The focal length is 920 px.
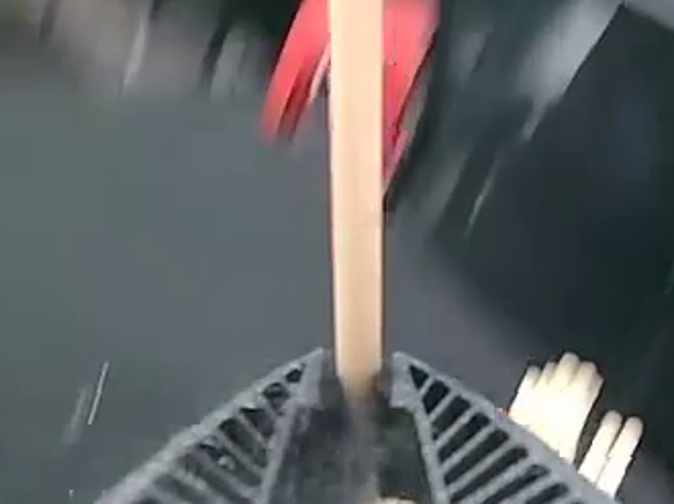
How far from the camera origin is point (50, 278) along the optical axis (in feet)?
1.708

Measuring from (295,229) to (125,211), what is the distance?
10.5 centimetres

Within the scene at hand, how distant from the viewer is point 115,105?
676 millimetres

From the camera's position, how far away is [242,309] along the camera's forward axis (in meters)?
0.534

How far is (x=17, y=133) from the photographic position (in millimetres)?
621

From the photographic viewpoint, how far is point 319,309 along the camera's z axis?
54.9 centimetres

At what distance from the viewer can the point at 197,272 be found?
550mm

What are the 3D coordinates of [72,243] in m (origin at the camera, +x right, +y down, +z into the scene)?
(-0.151, -0.005, 0.548)

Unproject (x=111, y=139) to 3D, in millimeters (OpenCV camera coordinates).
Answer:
(-151, -76, 639)

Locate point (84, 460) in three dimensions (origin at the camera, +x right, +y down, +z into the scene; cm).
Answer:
(-11.2, 9.3, 43.4)

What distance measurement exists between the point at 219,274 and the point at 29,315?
0.108m

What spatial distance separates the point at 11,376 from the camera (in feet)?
1.516

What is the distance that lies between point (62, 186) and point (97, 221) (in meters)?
0.040

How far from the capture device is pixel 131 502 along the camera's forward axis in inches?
3.79

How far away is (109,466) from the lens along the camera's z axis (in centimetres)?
43.3
